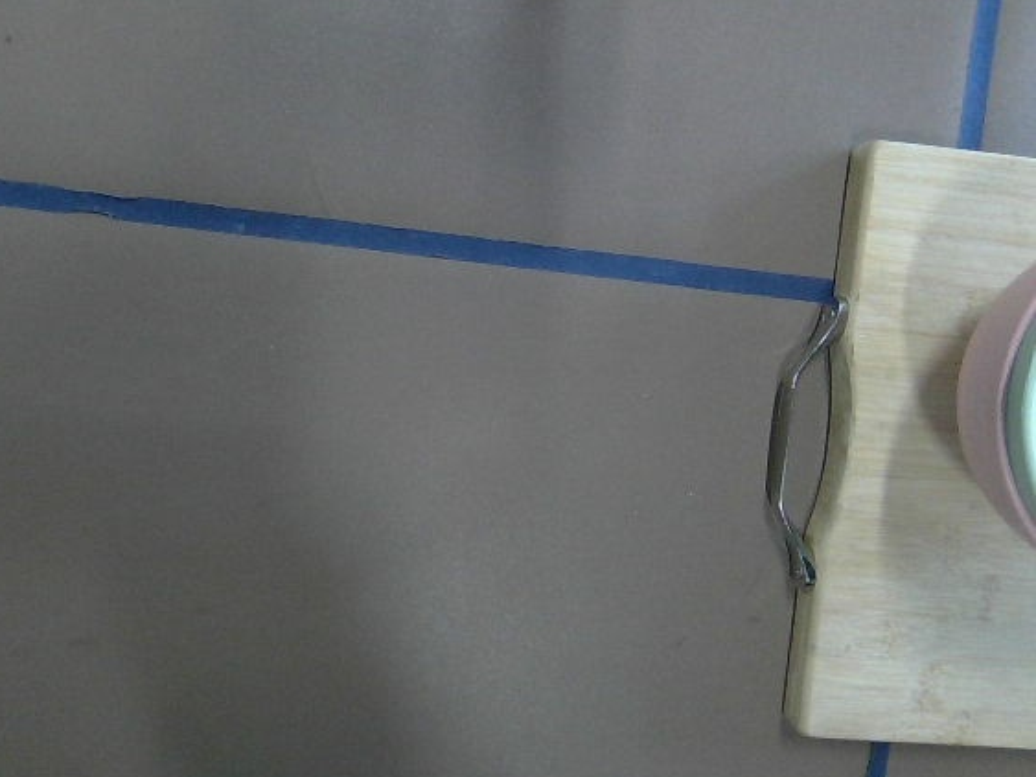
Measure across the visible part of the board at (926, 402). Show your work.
Real size ≈ 23.8 cm
Edge pixels: (909, 741), (940, 149)
Size in the image = √((940 − 909)² + (741 − 149)²) = 593 px
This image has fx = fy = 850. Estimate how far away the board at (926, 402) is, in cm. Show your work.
Distance from the camera = focal length × real size / size in the image = 850 × 23.8 / 593 = 34.1 cm
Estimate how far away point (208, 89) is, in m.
0.33
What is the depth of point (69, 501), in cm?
33.1
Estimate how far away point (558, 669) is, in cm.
34.8
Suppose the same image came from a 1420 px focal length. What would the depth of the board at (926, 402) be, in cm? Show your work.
Distance from the camera = focal length × real size / size in the image = 1420 × 23.8 / 593 = 57.0 cm
